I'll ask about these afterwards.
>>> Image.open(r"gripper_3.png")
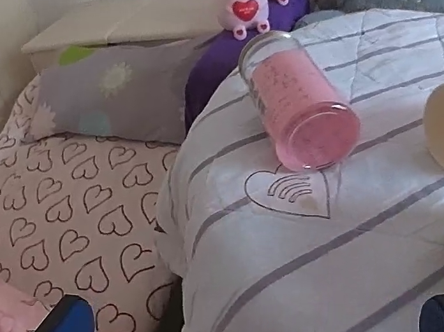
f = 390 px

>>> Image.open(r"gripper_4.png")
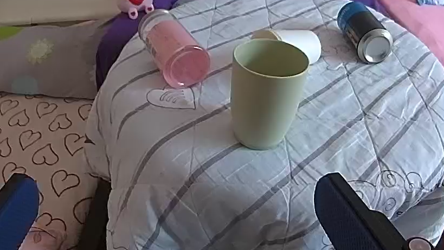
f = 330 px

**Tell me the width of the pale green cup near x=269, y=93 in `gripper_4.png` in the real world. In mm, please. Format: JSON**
{"result_mm": 73}

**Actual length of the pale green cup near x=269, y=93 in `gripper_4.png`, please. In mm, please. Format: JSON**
{"result_mm": 122}

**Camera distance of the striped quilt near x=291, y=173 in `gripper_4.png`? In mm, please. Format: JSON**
{"result_mm": 323}

